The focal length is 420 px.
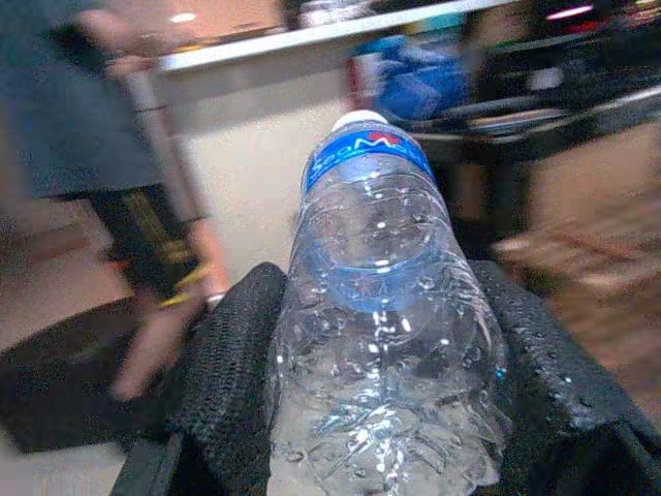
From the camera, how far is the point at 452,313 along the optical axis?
0.232ft

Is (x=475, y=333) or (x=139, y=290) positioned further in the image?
(x=139, y=290)

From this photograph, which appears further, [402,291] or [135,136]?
[135,136]

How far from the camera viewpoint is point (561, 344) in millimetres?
64

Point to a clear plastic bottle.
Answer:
(386, 340)

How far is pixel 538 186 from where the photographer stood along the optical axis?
0.900m

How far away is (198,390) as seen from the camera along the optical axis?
2.40 inches

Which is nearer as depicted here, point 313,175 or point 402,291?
point 402,291

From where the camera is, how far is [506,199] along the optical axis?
0.877 m

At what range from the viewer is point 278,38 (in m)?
1.096

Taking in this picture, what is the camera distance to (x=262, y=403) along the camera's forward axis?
0.068m

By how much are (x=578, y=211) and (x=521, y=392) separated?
106.9cm

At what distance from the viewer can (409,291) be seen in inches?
2.92

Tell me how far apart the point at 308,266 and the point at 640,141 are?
121.0 cm

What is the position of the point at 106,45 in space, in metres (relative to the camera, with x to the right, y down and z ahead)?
(-0.475, -0.425, 0.887)

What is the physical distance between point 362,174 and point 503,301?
0.048m

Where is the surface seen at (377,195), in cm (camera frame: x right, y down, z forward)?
(1.1, -1.2, 9.8)
